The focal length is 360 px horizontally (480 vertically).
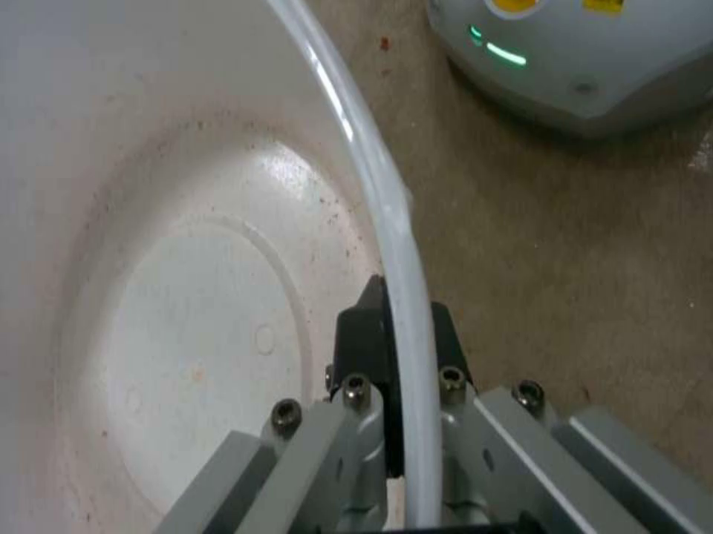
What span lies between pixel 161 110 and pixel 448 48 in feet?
1.73

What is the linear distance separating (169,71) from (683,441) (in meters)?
0.72

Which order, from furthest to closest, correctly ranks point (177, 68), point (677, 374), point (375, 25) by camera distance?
point (375, 25), point (677, 374), point (177, 68)

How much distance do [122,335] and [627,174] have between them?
69.2 cm

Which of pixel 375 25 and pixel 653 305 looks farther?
pixel 375 25

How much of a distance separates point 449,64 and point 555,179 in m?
0.26

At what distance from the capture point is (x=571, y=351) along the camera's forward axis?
1.952 ft

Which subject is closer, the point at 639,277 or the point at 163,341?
the point at 163,341

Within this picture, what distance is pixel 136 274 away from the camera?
0.679ft

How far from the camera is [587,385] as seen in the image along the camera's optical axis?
583 millimetres

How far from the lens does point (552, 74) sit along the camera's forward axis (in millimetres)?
468

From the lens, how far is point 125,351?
0.20m

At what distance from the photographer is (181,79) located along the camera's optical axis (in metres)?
0.18

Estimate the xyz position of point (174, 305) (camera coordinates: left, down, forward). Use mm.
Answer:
(102, 17, 201)

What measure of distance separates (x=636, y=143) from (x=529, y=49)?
259 millimetres

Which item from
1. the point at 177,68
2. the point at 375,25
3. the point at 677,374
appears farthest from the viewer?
the point at 375,25

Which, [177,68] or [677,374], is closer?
[177,68]

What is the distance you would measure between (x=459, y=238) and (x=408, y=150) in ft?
0.56

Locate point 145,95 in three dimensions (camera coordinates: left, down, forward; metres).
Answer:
(0.109, -0.066, 0.185)

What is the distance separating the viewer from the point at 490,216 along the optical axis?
659 mm

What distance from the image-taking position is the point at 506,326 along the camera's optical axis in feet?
2.09

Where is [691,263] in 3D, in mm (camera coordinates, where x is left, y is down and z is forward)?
(-499, -3, 537)

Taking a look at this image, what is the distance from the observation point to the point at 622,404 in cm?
56.2
